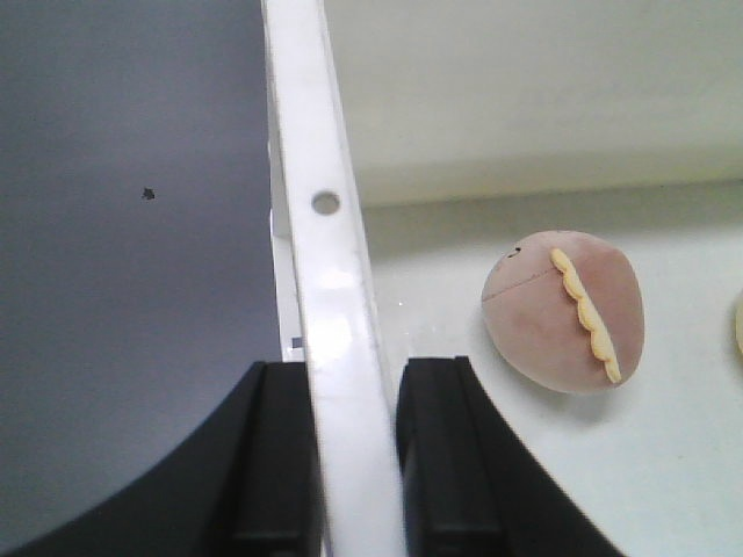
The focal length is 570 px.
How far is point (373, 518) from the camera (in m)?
0.087
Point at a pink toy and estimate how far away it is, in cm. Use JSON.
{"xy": [562, 308], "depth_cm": 28.3}
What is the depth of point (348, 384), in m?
0.097
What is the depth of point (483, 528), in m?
0.068
